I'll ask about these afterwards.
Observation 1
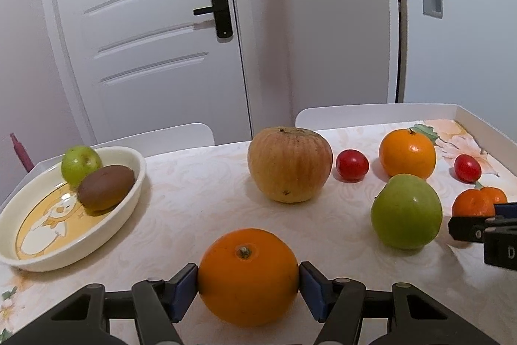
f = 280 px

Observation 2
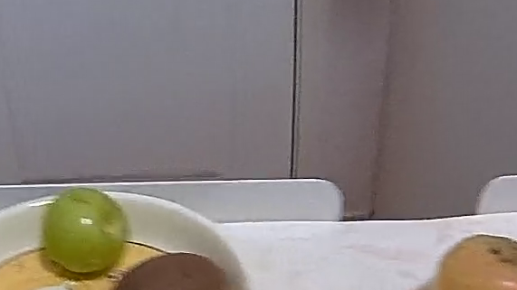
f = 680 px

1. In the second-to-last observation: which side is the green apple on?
right
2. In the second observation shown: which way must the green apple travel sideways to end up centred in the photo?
right
